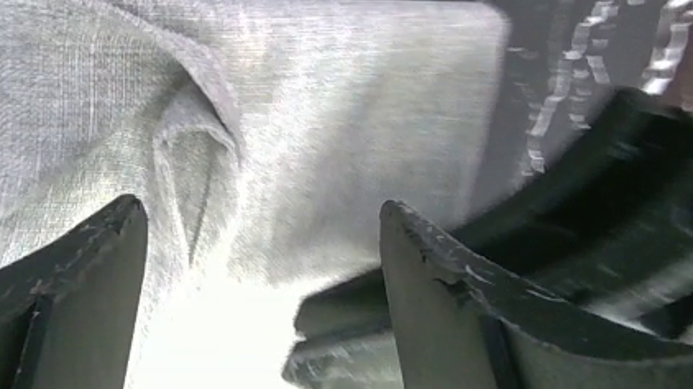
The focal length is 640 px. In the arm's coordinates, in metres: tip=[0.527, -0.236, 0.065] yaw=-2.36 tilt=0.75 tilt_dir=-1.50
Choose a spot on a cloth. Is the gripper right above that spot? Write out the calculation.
Cloth: at (263, 123)
Going straight down, the gripper lands at: (199, 163)
Gap right in the image ≈ 0.020 m
Gap up in the image ≈ 0.009 m
Image right, in the arm's axes = (cos(yaw), sin(yaw)) = (cos(-2.36), sin(-2.36)) = (-0.710, -0.704)
Image up, in the arm's axes = (-sin(yaw), cos(yaw)) = (0.704, -0.710)
Move = gap right * image right + gap up * image up = 0.020 * (-0.710, -0.704) + 0.009 * (0.704, -0.710) = (-0.008, -0.020) m
Goal = tip + move = (0.527, -0.236) + (-0.008, -0.020) = (0.519, -0.256) m
Length of the move = sqrt((-0.008)^2 + (-0.020)^2) = 0.022 m
Lined up (within 0.02 m)? 0.022 >= 0.02, so no
